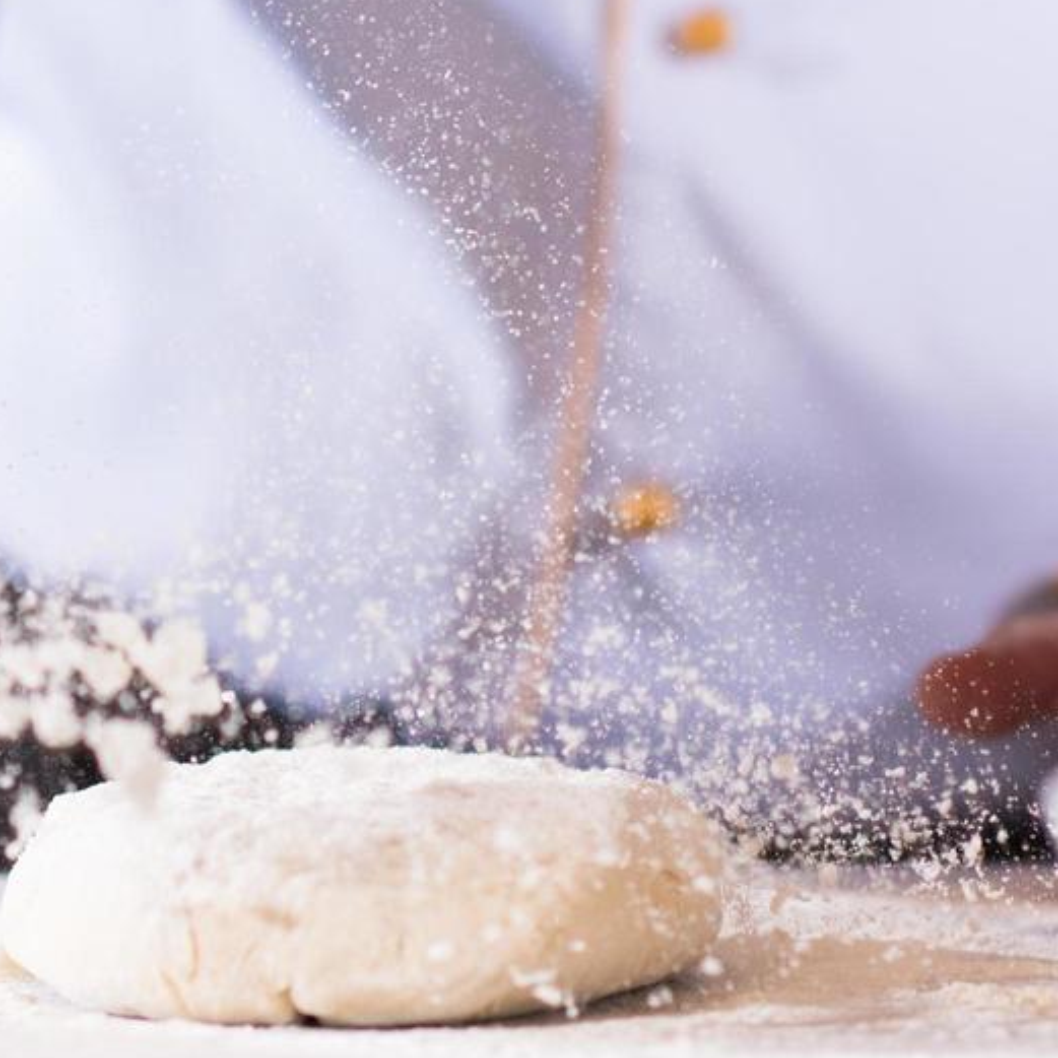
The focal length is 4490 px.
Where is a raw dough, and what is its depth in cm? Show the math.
Position in the image: (362, 888)
Endpoints: (9, 900), (728, 870)
Size in pixels = √((728 − 9)² + (900 − 870)²) = 720 px
Real size ≈ 14.2 cm
Depth = focal length × real size ÷ size in pixels = 4490 × 14.2 ÷ 720 = 88.6 cm
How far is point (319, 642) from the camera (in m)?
1.100
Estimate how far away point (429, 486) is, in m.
1.152
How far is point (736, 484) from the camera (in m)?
1.145
